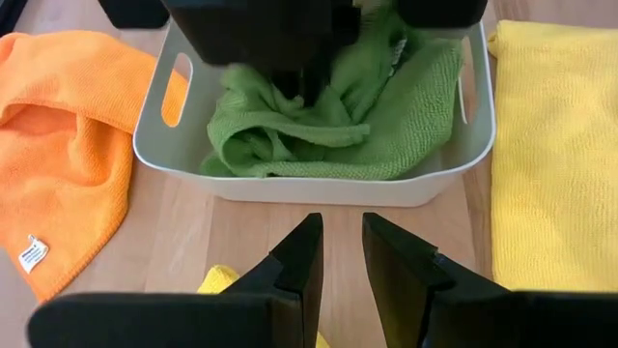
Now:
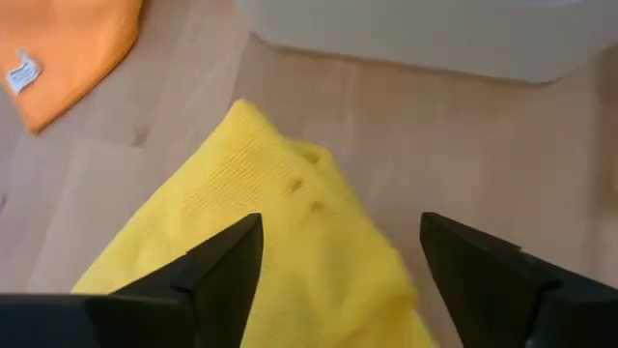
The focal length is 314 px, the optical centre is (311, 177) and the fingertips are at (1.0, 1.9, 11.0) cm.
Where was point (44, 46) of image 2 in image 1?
[50, 229]
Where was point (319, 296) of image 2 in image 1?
out of view
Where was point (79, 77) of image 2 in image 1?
[82, 250]
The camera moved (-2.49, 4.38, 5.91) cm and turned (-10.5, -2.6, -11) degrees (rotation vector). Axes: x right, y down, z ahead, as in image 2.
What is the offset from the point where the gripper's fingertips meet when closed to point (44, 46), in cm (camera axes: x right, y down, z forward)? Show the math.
In image 1: (50, 229)
Lens distortion: small
Without the rotation = (50, 229) rotated by (10.5, 2.6, 11) degrees = (73, 123)
Disparity in y = 123 - 46 = 77 px
Pixels from centre = 123 - 177 = -54 px
Depth = (focal length * move down - pixels from centre * move ahead) / disparity = (314 * 4.38 - (-54) * 5.91) / 77 = (1375.32 - (-319.14)) / 77 = 1694.46 / 77 = 22.0 cm
Right of the camera ≈ -18.9 cm
Down from the camera ≈ -9.3 cm
Offset = (right, down, depth) - fingertips = (-18.9, -9.3, 22.0) - (1.0, 1.9, 11.0) = (-19.9, -11.2, 11.0) cm
Between the fingers? no
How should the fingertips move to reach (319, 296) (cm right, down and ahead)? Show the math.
In image 1: out of view, so can't triangulate
Estimated depth ≈ 13.2 cm
Right of the camera = (x - centre x) * depth / focal length = (319 - 311) * 13.2 / 314 = 0.3 cm
Down from the camera = (y - centre y) * depth / focal length = (296 - 177) * 13.2 / 314 = 5.0 cm
Offset = (right, down, depth) - fingertips = (0.3, 5.0, 13.2) - (1.0, 1.9, 11.0) = (-0.7, 3.1, 2.2) cm
Between the fingers? no
